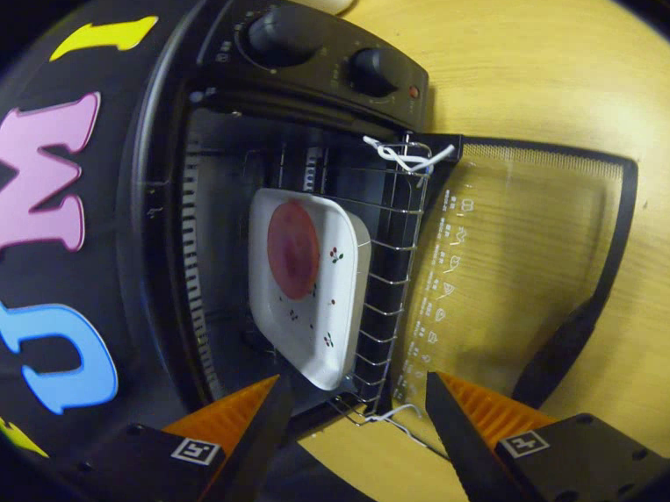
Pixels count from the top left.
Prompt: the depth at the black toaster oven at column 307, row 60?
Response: 4 inches

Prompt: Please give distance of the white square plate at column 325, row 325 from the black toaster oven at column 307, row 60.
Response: 7 inches

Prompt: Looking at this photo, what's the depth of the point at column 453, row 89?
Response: 7 inches

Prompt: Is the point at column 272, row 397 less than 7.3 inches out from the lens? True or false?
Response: true

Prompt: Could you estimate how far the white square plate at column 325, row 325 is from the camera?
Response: 7 inches

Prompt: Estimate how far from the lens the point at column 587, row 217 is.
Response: 5 inches

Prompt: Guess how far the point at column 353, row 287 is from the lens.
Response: 6 inches

